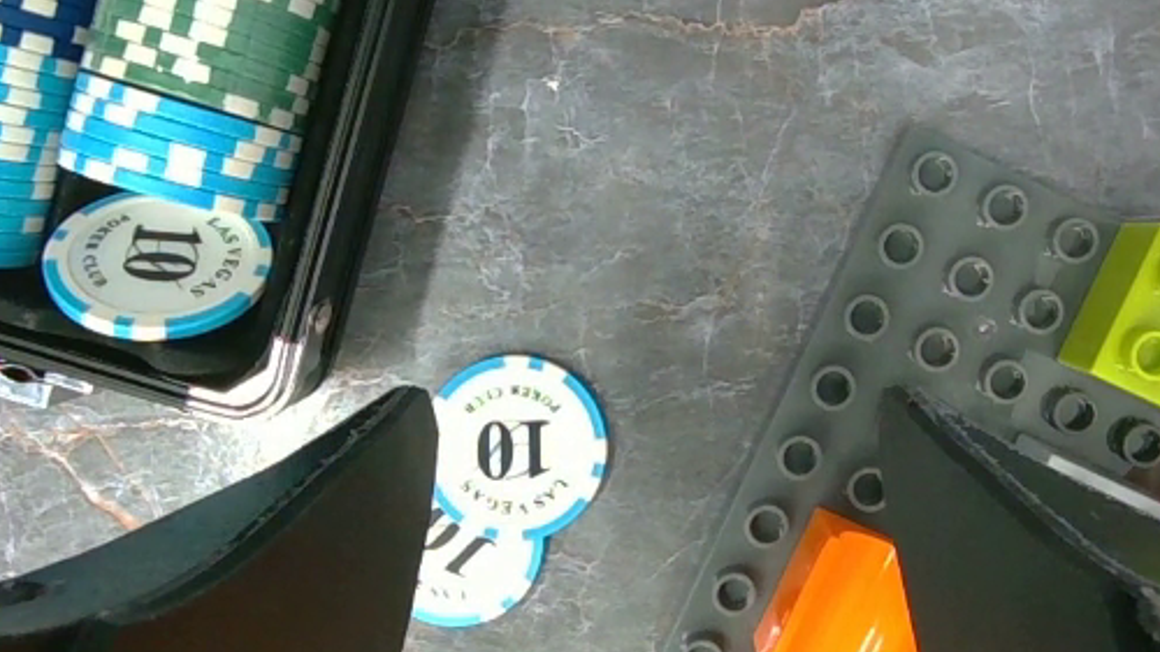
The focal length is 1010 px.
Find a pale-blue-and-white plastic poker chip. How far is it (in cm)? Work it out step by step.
Location: (523, 428)
Edges: (520, 355), (524, 536)
Apparent span = √((524 − 520)² + (536 − 355)²) = 181 px
Physical span ≈ 3.9 cm
Depth = focal length × physical span ÷ apparent span = 1010 × 3.9 ÷ 181 = 21.8 cm
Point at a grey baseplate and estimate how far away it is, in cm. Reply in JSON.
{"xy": [975, 251], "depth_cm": 20.6}
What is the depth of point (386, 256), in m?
0.22
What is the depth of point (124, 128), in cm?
16.8
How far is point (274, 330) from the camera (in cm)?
18.4
